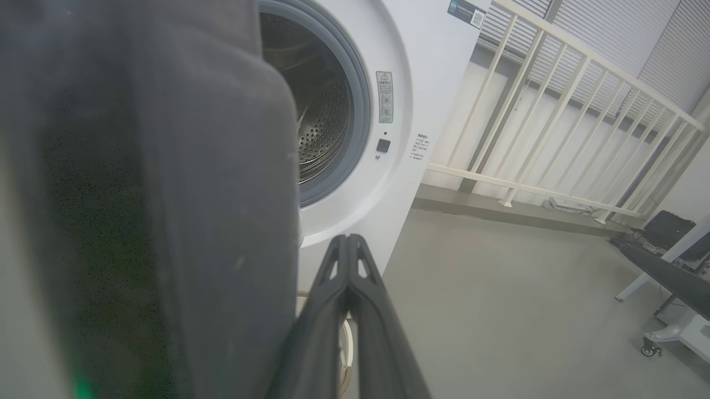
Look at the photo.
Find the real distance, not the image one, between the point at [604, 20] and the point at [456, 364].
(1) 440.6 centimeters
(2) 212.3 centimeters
2
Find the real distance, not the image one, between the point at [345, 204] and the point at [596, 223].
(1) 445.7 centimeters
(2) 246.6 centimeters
2
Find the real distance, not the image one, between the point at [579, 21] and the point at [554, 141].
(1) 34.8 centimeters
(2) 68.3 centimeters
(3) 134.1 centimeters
2
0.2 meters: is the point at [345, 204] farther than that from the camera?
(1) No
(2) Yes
2
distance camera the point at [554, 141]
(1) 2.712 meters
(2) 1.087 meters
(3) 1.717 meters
3
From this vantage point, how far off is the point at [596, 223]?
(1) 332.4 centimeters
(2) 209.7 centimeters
2
